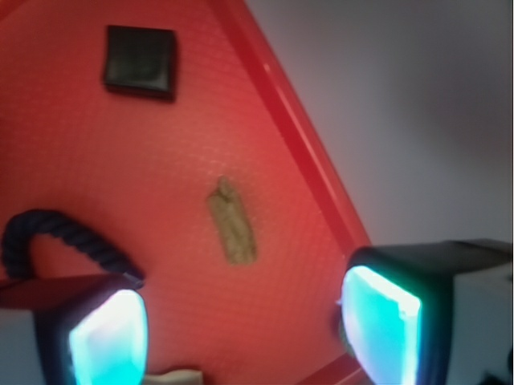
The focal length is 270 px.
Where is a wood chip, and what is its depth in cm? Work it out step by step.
Location: (233, 223)
Edges: (217, 183), (246, 264)
Size in the image = √((246 - 217)² + (264 - 183)²) = 86 px
True size ≈ 6.1 cm
Depth = focal length × true size / size in the image = 270 × 6.1 / 86 = 19.2 cm
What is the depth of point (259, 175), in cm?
19.5
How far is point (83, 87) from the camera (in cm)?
17.6
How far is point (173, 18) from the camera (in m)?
0.180
